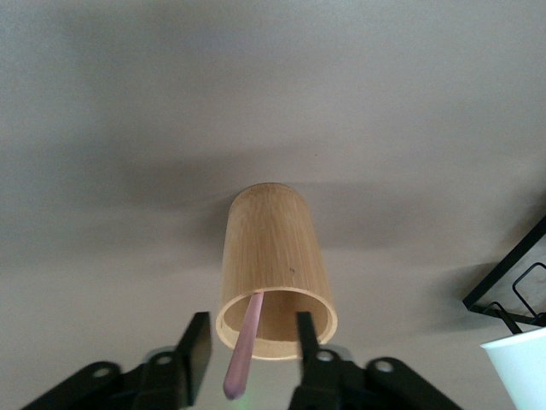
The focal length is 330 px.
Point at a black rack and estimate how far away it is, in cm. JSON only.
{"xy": [510, 261], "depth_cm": 36.8}
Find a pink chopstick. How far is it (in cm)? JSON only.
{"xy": [242, 350], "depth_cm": 15.9}
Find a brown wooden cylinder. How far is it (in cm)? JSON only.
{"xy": [270, 251], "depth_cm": 23.8}
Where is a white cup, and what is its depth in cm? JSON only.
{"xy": [519, 371], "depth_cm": 29.8}
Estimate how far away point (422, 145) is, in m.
0.289
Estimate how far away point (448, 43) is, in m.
0.242
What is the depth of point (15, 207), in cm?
30.1
